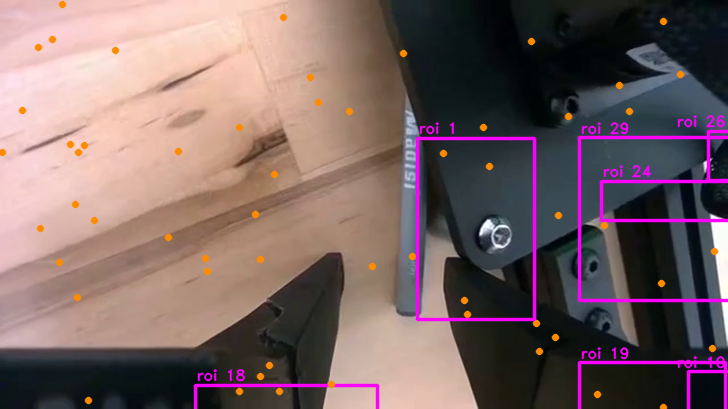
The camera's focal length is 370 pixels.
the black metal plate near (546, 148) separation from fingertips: 5 centimetres
